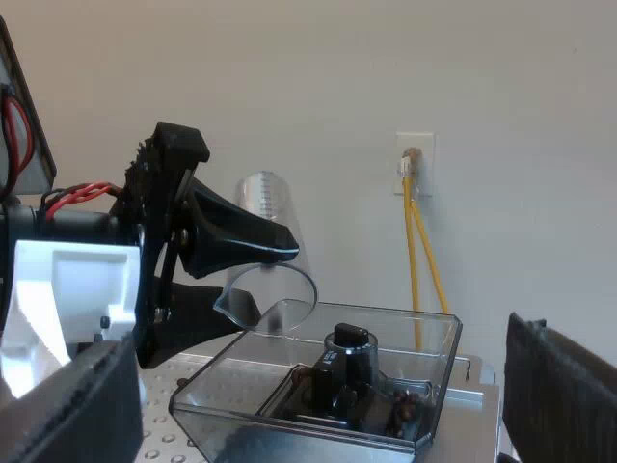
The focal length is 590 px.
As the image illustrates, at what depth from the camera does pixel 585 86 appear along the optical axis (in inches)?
40.62

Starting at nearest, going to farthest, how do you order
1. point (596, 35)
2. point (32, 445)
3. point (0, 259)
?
point (32, 445), point (0, 259), point (596, 35)

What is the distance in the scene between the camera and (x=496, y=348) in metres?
1.202

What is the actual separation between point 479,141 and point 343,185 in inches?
11.03

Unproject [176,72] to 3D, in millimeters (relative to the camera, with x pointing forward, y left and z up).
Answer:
(1263, 298, 361)

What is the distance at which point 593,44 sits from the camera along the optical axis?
3.314ft

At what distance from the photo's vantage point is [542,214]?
3.635ft

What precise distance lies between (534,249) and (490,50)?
1.237 feet

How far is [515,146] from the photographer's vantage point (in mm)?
1093

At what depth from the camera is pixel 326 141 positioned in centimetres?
120.1

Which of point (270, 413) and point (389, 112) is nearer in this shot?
point (270, 413)

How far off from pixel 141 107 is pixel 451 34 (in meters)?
0.684

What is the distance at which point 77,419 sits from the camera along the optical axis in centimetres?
7.8

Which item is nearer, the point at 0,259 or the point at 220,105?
the point at 0,259

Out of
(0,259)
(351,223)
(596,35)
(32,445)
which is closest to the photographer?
(32,445)

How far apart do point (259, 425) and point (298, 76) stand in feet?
3.251

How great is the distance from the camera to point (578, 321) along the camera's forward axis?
113.3cm

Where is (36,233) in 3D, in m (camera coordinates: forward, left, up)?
(0.271, 0.128, 0.004)

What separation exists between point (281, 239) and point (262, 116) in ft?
3.079

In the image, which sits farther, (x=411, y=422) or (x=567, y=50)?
(x=567, y=50)

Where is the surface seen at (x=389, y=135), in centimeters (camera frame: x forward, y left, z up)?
(115.8, -14.4, 20.9)

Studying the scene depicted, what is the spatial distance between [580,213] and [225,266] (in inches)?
37.19

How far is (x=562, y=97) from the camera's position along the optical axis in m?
1.048
